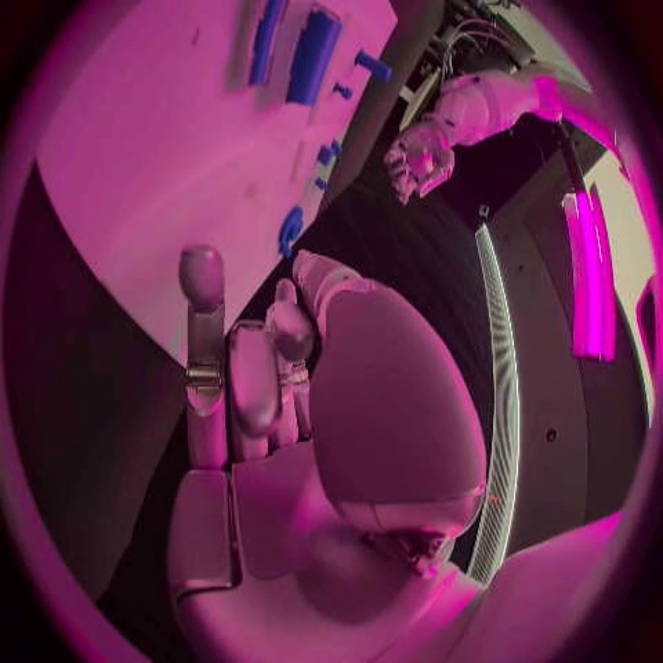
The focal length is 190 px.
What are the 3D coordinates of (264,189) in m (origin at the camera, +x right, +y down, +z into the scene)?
(-0.077, -0.138, 0.197)

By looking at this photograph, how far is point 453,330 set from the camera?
3.884 ft

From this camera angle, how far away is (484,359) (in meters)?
1.37

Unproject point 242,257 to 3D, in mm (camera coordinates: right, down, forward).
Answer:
(-116, -80, 233)

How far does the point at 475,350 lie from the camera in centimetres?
131.2

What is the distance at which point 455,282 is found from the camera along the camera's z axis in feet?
4.44

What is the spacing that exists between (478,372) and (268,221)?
1.76 m

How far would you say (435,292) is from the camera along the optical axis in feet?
3.82

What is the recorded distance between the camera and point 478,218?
1954mm

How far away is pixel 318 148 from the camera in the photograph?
0.812 feet

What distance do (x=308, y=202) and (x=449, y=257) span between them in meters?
1.57

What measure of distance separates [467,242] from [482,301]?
2.046 ft

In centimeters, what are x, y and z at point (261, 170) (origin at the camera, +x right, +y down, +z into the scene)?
(-7.2, -14.0, 16.9)

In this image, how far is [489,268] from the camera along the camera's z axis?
1.79 metres

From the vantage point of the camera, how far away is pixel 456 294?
4.331ft

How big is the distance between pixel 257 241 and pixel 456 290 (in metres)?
1.61
